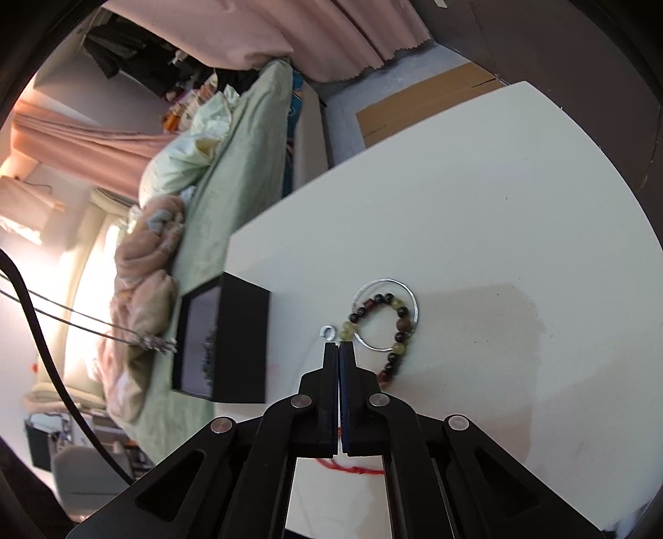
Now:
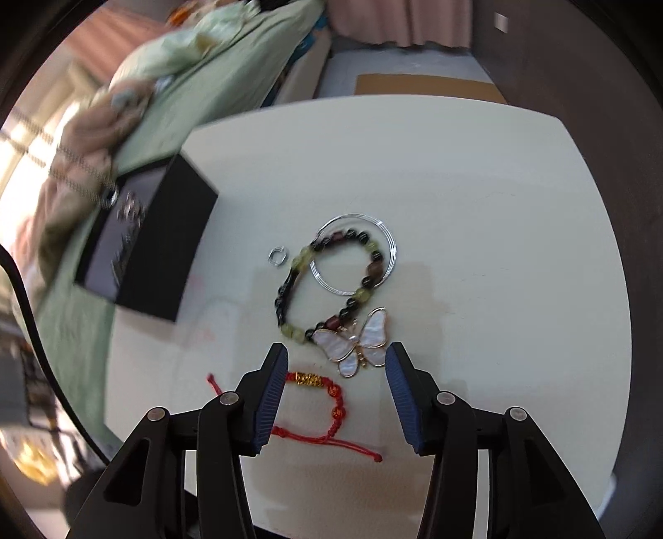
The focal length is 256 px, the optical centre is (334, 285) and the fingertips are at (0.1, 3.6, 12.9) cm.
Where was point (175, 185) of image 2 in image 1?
[231, 297]
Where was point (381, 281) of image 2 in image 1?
[411, 331]
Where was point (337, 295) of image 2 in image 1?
[379, 353]
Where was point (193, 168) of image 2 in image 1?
[241, 278]
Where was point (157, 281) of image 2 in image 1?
[242, 375]
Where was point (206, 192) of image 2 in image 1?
[258, 293]
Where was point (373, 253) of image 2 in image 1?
[398, 310]
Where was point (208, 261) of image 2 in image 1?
[279, 352]
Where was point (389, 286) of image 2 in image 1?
[419, 333]
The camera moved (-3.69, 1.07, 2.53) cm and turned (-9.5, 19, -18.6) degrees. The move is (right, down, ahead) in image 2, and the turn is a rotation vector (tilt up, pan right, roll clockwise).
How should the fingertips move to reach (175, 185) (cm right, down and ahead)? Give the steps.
In image 1: (231, 297)
Lens distortion: too large to triangulate
Estimated depth: about 14.0 cm
Right of the camera: about -10.8 cm
Down from the camera: about -6.8 cm
From the fingertips = (right, down, depth) - fingertips = (-10.8, -6.8, 14.0) - (0.1, 3.6, 12.9) = (-10.9, -10.4, 1.1) cm
If I closed now, would that point be between the fingertips? no
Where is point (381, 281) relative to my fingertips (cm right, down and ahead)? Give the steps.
In image 1: (411, 331)
Lens distortion: small
Corrected for the turn = (411, 331) rotated by (9.5, -19, 18.6) degrees = (314, 295)
Disparity in x = 314 - 381 = -67 px
Pixels from centre = 314 - 334 = -20 px
Depth = (focal length * move right - pixels from centre * move ahead) / disparity = (256 * (-3.69) - (-20) * 2.53) / (-67) = (-944.64 - (-50.6)) / (-67) = -894.04 / (-67) = 13.3 cm
Right of the camera = (x - centre x) * depth / focal length = (381 - 334) * 13.3 / 256 = 2.4 cm
Down from the camera = (y - centre y) * depth / focal length = (281 - 285) * 13.3 / 256 = -0.2 cm
From the fingertips = (right, down, depth) - fingertips = (2.4, -0.2, 13.3) - (0.1, 3.6, 12.9) = (2.3, -3.8, 0.4) cm
If I closed now, would that point be between the fingertips? no
